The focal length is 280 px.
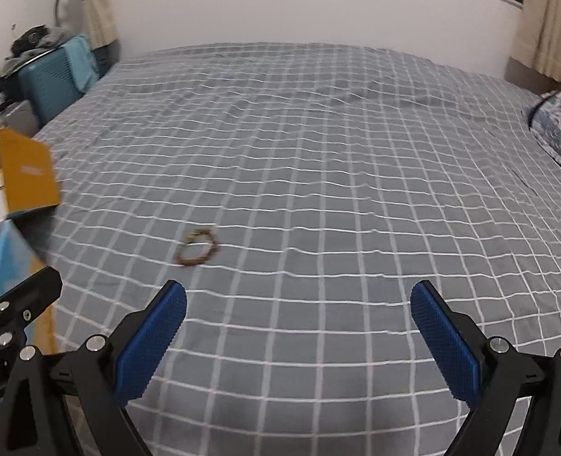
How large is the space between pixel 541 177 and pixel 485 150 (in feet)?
0.57

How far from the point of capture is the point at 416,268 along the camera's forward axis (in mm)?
331

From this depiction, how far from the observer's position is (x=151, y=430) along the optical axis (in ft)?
0.68

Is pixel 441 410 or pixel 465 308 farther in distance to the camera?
pixel 465 308

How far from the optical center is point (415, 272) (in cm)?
32.6

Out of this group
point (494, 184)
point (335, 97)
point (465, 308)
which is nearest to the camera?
point (465, 308)

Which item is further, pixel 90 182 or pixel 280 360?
pixel 90 182

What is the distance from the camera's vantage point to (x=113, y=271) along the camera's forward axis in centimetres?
33.0

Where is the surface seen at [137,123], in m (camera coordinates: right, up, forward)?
(-0.390, 0.272, 0.660)

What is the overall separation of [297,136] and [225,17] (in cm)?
73.2

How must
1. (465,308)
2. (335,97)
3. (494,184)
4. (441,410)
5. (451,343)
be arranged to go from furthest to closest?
(335,97), (494,184), (465,308), (441,410), (451,343)

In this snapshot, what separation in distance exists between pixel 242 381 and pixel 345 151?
1.479 ft

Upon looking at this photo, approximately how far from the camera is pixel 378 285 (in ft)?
1.04

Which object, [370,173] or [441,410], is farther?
[370,173]

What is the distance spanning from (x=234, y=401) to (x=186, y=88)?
85.5cm

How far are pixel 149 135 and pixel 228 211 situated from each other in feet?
1.19

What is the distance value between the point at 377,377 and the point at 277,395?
0.10 meters

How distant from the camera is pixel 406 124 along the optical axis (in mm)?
624

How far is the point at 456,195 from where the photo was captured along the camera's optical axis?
17.10 inches

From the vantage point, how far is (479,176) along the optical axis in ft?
1.56

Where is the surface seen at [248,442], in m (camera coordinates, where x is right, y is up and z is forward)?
(-0.034, -0.198, 0.206)

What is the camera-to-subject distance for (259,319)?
293 mm

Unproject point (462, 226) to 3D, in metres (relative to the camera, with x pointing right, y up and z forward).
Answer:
(0.282, -0.003, 0.378)
